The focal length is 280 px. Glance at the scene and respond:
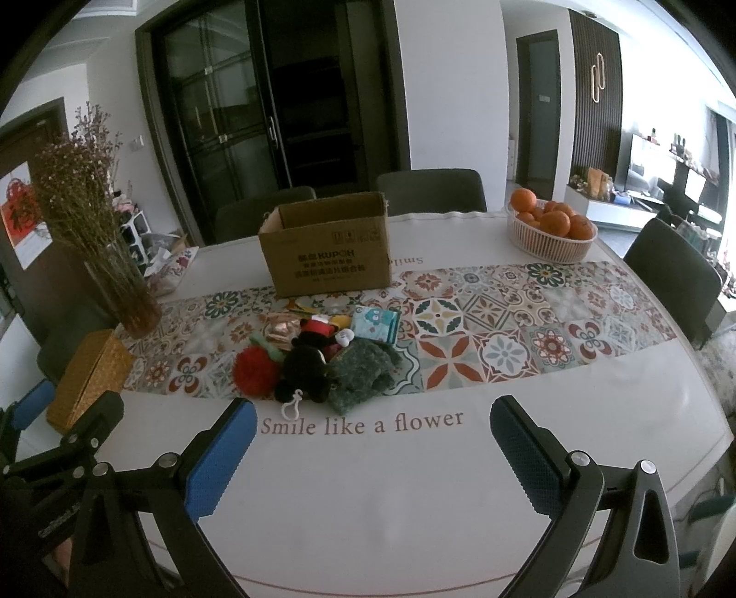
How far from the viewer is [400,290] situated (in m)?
0.54

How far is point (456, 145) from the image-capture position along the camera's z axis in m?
1.32

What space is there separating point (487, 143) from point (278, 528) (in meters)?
1.79

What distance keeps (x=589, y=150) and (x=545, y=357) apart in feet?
9.29

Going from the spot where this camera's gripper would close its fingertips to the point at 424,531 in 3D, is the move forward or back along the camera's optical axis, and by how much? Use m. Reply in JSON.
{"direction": "forward", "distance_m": 0.113}

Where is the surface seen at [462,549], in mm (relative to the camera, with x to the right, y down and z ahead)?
(98, 252, 218)

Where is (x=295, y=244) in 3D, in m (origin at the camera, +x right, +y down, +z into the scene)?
(-0.134, -0.127, 0.474)

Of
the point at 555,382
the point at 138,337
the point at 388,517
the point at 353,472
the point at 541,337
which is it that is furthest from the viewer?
the point at 138,337

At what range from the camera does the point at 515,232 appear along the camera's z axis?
606 mm

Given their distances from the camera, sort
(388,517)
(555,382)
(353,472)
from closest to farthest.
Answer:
(388,517)
(353,472)
(555,382)

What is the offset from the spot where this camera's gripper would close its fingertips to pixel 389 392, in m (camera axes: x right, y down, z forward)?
(0.023, 0.067, 0.251)

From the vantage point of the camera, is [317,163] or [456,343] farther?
[317,163]

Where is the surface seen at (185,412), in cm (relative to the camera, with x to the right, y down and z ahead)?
(-31.0, 15.8, 37.7)

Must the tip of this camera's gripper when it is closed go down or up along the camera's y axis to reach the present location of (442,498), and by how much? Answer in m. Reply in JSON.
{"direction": "down", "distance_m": 0.169}

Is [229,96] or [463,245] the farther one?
[229,96]

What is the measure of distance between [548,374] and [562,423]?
8.3cm

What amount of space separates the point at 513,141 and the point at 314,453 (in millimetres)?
3871

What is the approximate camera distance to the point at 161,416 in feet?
1.22

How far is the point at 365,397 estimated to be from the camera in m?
0.36

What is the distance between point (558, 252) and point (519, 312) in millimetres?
225

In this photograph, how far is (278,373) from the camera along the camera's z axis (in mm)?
385

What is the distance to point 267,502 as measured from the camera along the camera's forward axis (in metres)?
0.28

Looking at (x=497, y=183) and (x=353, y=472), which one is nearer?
(x=353, y=472)

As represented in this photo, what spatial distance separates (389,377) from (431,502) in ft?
0.57

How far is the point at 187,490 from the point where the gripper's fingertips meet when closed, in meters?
0.09

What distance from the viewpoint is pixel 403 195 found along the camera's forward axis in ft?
2.68

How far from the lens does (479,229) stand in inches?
27.46
